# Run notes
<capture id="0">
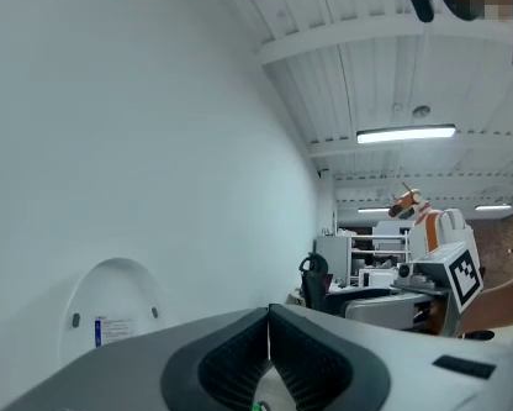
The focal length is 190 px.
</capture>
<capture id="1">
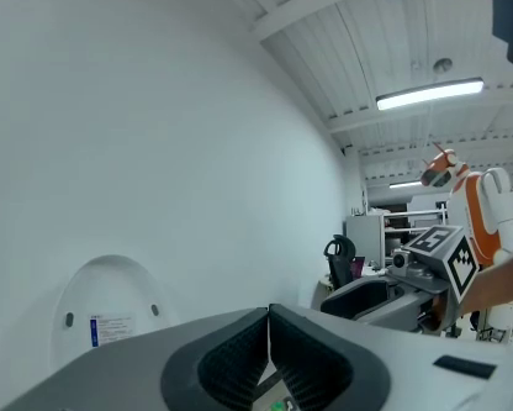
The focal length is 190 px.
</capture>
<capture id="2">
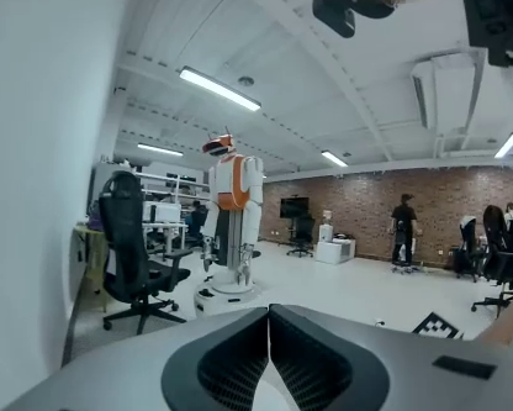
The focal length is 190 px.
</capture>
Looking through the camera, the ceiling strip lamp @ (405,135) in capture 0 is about 1.63 metres away.
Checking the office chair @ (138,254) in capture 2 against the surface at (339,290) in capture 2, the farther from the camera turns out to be the surface at (339,290) in capture 2.
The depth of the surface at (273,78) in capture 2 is 2.38 metres.
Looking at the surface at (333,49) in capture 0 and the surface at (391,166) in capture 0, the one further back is the surface at (391,166) in capture 0.
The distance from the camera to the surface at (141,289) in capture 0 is 0.54 metres.
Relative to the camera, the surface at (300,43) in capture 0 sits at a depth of 1.28 metres.
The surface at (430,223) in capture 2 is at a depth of 3.31 metres.
